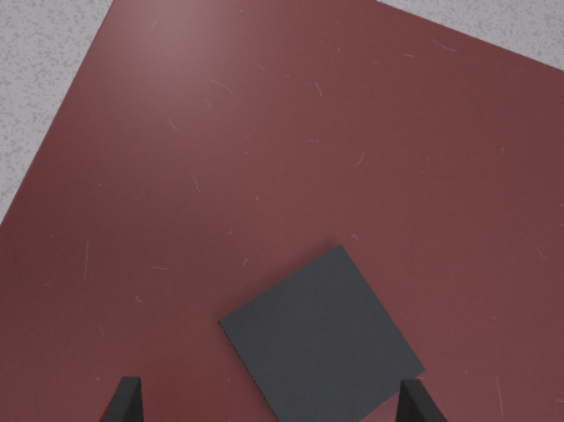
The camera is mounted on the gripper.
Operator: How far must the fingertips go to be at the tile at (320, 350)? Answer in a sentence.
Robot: From the fingertips, the distance to the tile at (320, 350) comes to 8.3 cm.
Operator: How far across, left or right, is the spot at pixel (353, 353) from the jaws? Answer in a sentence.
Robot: The TCP must translate sideways to align with the spot at pixel (353, 353), by 5.1 cm to the right.
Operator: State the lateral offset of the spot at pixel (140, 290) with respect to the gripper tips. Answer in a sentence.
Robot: Laterally, the spot at pixel (140, 290) lies away from the gripper tips by 6.7 cm to the left.
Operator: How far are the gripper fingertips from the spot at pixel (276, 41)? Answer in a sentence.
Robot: The distance from the fingertips to the spot at pixel (276, 41) is 23.4 cm.
